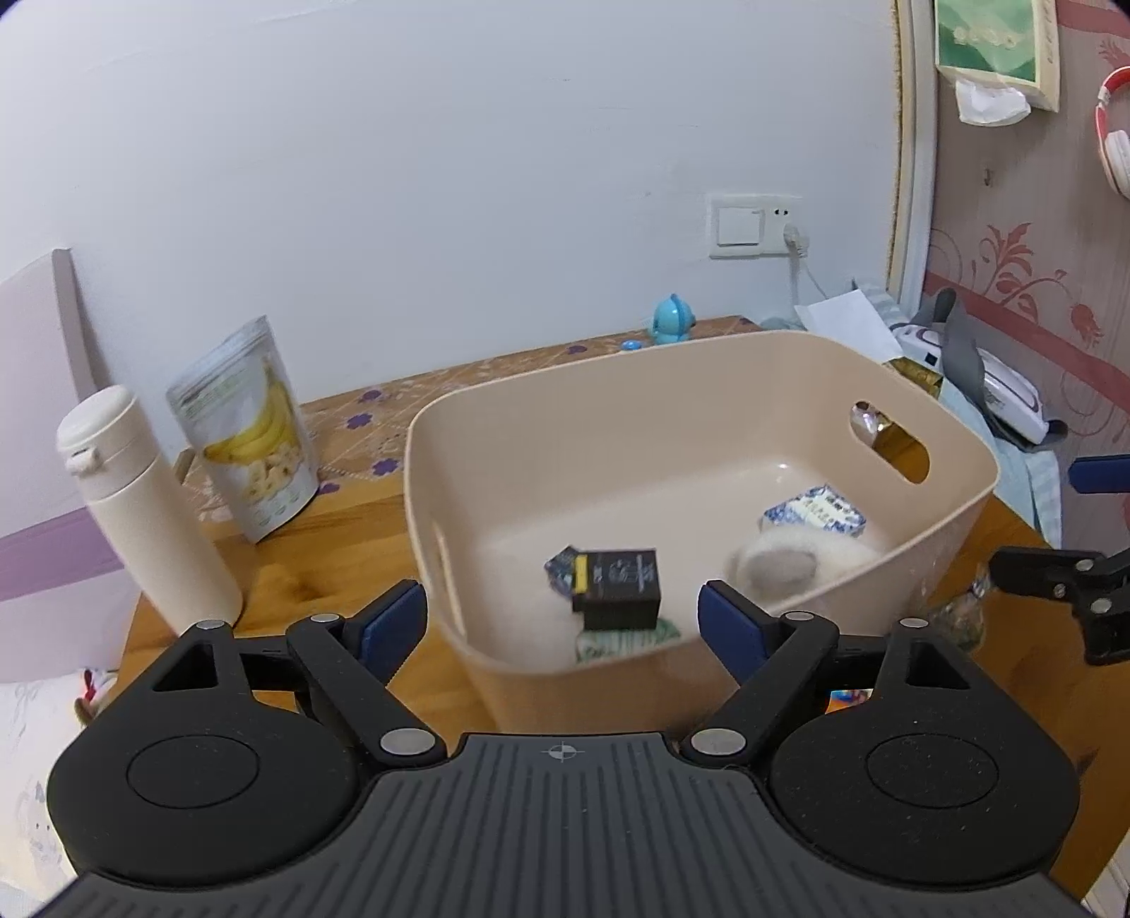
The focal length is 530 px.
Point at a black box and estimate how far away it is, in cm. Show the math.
Pixel: (614, 585)
Endpoints: (573, 590), (659, 589)
Apparent size = sqrt((659 - 573)**2 + (590 - 589)**2) = 86 px
True size ~ 4.3 cm
Distance = focal length * true size / apparent size = 530 * 4.3 / 86 = 26.5 cm
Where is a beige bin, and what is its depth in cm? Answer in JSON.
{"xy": [669, 448], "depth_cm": 37.1}
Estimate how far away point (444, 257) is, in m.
0.540
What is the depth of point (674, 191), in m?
0.576
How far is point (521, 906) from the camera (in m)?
0.036
